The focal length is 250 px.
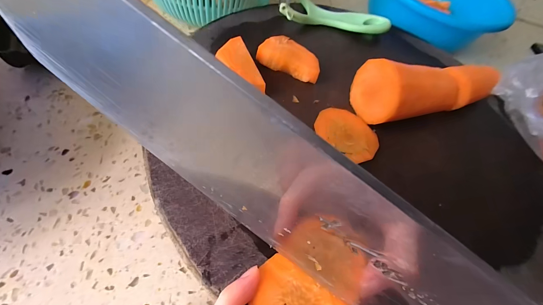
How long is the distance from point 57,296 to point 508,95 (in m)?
0.354

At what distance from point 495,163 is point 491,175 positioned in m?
0.016

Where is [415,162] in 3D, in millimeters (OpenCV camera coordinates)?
(111, 8, 196)

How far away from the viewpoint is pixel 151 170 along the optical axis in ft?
0.497

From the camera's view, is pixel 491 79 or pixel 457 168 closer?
pixel 457 168

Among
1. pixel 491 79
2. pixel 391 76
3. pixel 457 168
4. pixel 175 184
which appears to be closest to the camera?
pixel 175 184

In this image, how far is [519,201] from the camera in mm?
196

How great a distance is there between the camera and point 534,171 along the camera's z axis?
217 millimetres

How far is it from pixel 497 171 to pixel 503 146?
1.26 inches

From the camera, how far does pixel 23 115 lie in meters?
0.196

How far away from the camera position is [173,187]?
148 mm

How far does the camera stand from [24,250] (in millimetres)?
152

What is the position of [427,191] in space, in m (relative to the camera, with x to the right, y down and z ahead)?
(0.112, 0.028, 0.183)

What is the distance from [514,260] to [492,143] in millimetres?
105

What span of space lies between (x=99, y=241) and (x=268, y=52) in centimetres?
18.5

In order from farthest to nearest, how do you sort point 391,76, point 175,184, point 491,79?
1. point 491,79
2. point 391,76
3. point 175,184

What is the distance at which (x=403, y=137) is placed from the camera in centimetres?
20.8

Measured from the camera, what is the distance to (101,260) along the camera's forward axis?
157mm

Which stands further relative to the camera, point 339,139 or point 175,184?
point 339,139

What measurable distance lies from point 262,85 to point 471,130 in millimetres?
192

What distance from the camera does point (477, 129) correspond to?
232mm

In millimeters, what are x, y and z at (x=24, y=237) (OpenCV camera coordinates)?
(-155, 53, 156)

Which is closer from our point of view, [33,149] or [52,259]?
[52,259]
